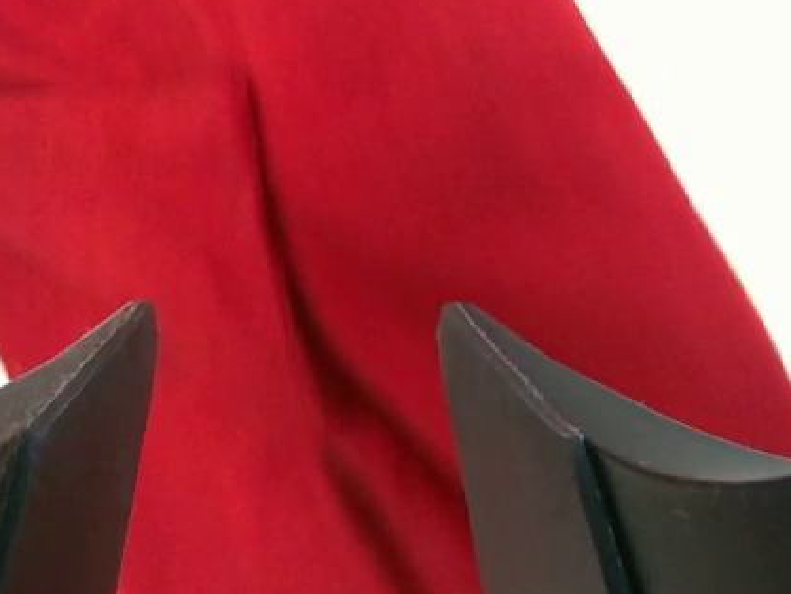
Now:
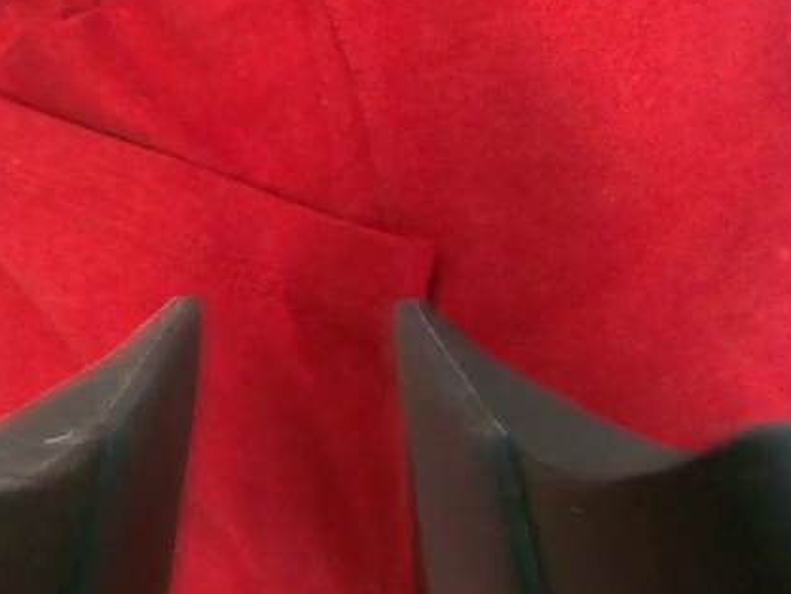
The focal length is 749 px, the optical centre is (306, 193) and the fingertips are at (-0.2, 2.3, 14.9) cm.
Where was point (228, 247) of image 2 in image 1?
[119, 140]
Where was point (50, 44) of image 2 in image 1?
out of view
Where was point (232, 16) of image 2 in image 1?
out of view
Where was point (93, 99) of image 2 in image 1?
out of view
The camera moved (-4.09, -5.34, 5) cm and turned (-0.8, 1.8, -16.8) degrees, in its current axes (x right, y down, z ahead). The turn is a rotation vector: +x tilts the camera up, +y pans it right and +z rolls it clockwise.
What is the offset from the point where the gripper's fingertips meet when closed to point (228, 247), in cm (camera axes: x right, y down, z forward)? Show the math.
Match in image 1: (119, 140)
Lens distortion: small
With the camera's turn undone = (119, 140) rotated by (0.8, -1.8, 16.8) degrees = (119, 73)
Parallax in y = 73 - 247 = -174 px
Pixels from centre = 73 - 193 = -120 px
Depth = (focal length · move down - pixels from centre · move ahead) / parallax = (749 · (-5.34) - (-120) · 5) / (-174) = (-3999.66 - (-600)) / (-174) = -3399.66 / (-174) = 19.5 cm
Right of the camera = (x - centre x) · depth / focal length = (228 - 306) · 19.5 / 749 = -2.0 cm
Down from the camera = (y - centre y) · depth / focal length = (247 - 193) · 19.5 / 749 = 1.4 cm
Offset = (right, down, depth) - fingertips = (-2.0, 1.4, 19.5) - (-0.2, 2.3, 14.9) = (-1.8, -0.9, 4.6) cm
Between the fingers? no
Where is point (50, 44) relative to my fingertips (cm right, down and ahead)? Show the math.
Match in image 1: out of view, so can't triangulate
Estimated depth ≈ 22.1 cm
Right of the camera = (x - centre x) · depth / focal length = (50 - 306) · 22.1 / 749 = -7.6 cm
Down from the camera = (y - centre y) · depth / focal length = (44 - 193) · 22.1 / 749 = -4.4 cm
Offset = (right, down, depth) - fingertips = (-7.6, -4.4, 22.1) - (-0.2, 2.3, 14.9) = (-7.4, -6.7, 7.2) cm
Between the fingers? no
